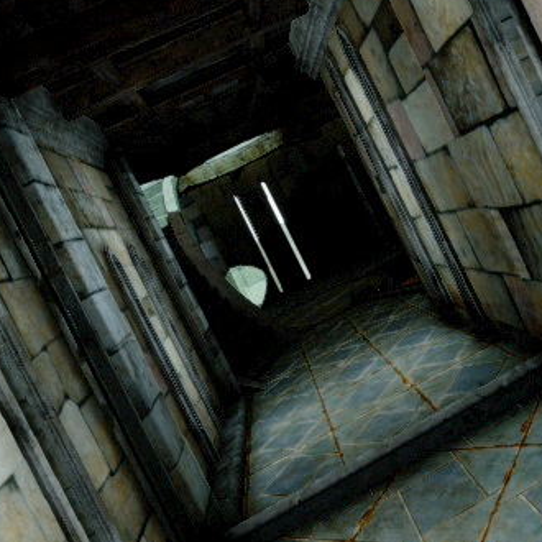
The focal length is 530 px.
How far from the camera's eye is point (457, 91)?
12.0 ft

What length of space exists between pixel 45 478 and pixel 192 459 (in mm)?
1835

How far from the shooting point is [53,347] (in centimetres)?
348

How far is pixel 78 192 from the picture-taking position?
5510 mm

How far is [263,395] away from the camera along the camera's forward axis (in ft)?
25.6

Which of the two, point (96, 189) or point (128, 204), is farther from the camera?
point (128, 204)

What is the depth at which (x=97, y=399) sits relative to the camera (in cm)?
375

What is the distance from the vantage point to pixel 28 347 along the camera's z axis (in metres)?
3.19

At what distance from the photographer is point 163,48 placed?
552cm

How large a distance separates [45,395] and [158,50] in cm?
391

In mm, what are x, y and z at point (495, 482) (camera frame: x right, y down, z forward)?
(1463, 1349, 3418)

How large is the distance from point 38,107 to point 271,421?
14.1 ft

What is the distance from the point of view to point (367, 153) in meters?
6.85

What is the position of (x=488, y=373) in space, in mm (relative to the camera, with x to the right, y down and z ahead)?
(2043, 938, 4839)

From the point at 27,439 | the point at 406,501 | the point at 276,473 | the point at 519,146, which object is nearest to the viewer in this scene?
the point at 27,439

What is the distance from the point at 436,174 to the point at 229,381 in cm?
432

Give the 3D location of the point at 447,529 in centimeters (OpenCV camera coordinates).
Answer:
(108, 155, 326)

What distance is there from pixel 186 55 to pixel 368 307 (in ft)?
18.9

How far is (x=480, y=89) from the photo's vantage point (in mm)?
3356

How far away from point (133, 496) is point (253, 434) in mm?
2998

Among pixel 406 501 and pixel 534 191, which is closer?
pixel 534 191

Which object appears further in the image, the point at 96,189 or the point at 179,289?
the point at 179,289

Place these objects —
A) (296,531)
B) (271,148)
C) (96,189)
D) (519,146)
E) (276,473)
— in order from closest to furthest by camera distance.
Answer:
(519,146) → (296,531) → (276,473) → (96,189) → (271,148)
